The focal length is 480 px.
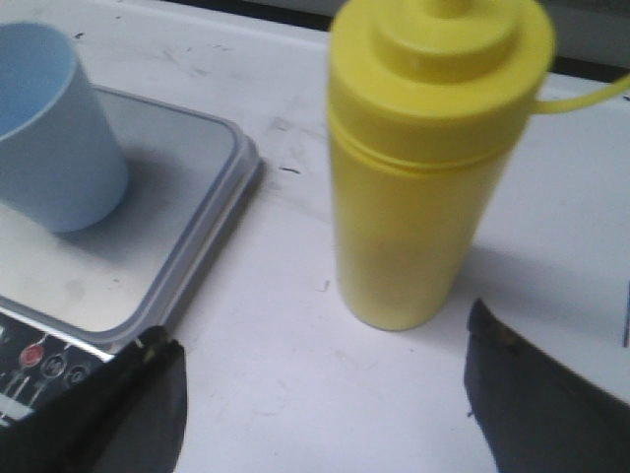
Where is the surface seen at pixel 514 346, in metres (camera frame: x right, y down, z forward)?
(0.040, 0.024, 0.096)

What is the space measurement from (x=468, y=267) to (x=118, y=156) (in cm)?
20.0

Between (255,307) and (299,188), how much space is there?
8.4 centimetres

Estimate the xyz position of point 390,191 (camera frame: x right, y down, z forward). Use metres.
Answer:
(0.024, -0.010, 0.150)

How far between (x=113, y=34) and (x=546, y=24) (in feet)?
1.241

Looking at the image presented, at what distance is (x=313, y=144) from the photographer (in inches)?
12.98

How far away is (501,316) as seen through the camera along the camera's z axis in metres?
0.259

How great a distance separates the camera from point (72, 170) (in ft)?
0.730

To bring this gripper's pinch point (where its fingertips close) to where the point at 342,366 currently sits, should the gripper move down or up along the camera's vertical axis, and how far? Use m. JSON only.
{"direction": "down", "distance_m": 0.041}

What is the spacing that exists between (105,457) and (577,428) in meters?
0.072

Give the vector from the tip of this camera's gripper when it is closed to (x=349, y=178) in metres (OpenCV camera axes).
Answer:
(0.009, -0.047, 0.041)

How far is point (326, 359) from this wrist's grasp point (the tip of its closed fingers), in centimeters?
14.4

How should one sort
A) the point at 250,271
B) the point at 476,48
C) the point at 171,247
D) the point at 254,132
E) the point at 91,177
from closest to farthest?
the point at 476,48 < the point at 91,177 < the point at 171,247 < the point at 250,271 < the point at 254,132

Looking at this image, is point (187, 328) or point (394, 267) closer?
point (394, 267)

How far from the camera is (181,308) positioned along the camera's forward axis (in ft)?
0.903

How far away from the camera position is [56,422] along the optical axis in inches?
2.93

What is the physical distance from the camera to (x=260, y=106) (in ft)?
1.153

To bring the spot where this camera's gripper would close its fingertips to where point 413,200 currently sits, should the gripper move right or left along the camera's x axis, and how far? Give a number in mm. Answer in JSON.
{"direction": "right", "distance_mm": 29}

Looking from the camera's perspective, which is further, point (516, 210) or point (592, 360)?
point (516, 210)

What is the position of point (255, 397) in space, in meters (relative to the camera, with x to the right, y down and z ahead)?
(-0.029, 0.088, 0.248)

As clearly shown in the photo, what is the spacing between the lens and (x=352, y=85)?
0.129m

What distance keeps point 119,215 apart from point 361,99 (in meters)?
0.185

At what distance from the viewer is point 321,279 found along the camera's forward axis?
0.914 feet

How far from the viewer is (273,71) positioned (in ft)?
1.212

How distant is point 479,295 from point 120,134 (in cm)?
23.0

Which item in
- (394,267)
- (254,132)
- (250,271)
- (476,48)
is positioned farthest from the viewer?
(254,132)

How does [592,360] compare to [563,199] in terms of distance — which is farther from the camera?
[563,199]
